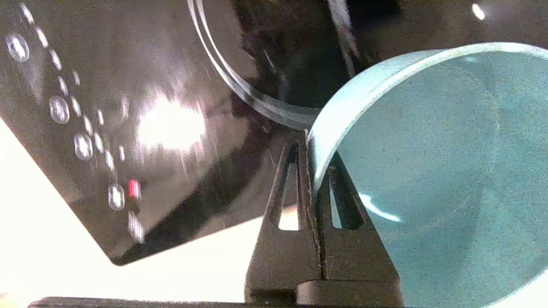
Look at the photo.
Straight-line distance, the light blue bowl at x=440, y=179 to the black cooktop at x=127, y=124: 0.219 m.
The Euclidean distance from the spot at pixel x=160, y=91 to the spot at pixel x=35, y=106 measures 0.092 m.
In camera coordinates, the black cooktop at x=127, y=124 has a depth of 0.222 m.
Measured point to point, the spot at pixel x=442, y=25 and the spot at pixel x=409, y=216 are 0.140 m apart.
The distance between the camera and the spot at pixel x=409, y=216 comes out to 0.175 m.
